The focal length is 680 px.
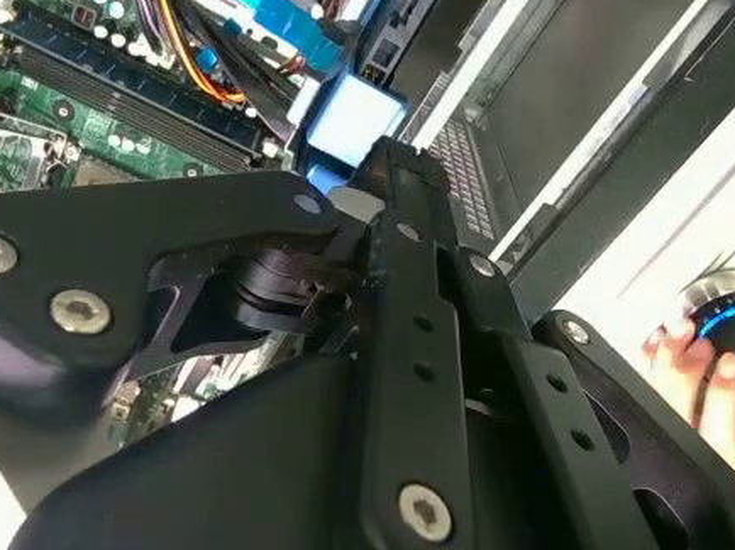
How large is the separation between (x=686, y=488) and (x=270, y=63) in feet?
0.807

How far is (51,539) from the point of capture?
0.178ft

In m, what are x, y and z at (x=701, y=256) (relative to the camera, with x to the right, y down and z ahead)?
(0.211, -0.012, 0.426)

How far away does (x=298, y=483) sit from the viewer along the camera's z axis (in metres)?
0.070

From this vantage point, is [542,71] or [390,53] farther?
[542,71]

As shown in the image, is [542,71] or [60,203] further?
[542,71]

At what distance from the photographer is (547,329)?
4.73 inches

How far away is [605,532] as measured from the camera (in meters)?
0.073

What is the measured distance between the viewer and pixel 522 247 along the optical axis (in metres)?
0.218

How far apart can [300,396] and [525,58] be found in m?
0.302

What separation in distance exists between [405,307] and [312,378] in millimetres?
17

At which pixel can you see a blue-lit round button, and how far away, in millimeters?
(732, 313), 417 millimeters

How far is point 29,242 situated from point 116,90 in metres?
0.281

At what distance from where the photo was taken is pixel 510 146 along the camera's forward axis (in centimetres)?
30.8

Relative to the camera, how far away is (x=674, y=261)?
1.408 ft

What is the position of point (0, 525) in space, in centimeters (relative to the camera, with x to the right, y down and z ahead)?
(-3.4, 2.4, 6.4)

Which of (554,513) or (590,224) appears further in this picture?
(590,224)

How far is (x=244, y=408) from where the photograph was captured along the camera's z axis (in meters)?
0.075
